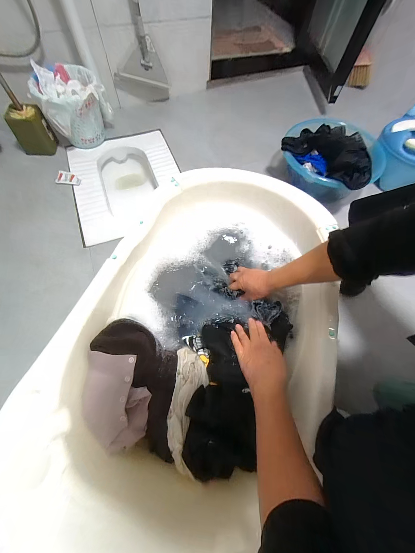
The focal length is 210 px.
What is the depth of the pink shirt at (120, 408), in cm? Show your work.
Opposite edges: (115, 355), (115, 453)
Real size ~ 18.2 cm
Size in pixels = 453 - 355 = 98 px
Depth = focal length * real size / size in pixels = 210 * 18.2 / 98 = 39.0 cm
